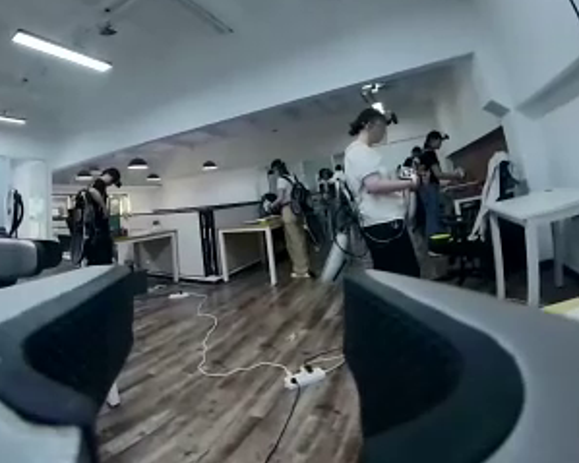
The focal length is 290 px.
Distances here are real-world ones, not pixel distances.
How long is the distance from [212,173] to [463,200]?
3903 millimetres

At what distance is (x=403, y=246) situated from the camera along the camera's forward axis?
6.358 feet

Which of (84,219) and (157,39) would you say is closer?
(84,219)

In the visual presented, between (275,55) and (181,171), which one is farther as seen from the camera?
(181,171)

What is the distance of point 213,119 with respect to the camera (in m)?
3.64

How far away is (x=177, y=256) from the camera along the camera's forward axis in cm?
419.7

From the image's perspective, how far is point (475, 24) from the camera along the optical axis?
2377mm

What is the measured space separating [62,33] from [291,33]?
3387 millimetres

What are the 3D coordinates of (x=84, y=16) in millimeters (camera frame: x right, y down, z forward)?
(-2690, -2674, 2533)

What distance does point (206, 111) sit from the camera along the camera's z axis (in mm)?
3664

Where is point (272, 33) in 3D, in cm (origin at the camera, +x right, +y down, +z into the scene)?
(-14.4, -246.9, 316.5)

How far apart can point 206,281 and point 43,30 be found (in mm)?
4368

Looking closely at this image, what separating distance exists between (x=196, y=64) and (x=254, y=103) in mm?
1221

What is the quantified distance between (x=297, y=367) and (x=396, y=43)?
3114 mm

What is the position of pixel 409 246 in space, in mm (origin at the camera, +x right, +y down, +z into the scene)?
(770, 123, 1958)

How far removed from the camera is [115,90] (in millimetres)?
4288

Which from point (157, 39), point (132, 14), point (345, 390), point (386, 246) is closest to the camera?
point (345, 390)

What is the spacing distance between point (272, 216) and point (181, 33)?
3.04 m

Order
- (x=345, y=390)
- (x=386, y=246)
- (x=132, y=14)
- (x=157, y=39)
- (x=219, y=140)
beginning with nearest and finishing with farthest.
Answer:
(x=345, y=390)
(x=386, y=246)
(x=132, y=14)
(x=157, y=39)
(x=219, y=140)

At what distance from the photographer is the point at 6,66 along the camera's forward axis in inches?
122.27

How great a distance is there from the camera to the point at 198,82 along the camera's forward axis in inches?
143.69

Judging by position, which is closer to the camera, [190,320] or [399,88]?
[190,320]

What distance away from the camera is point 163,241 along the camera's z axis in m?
4.26
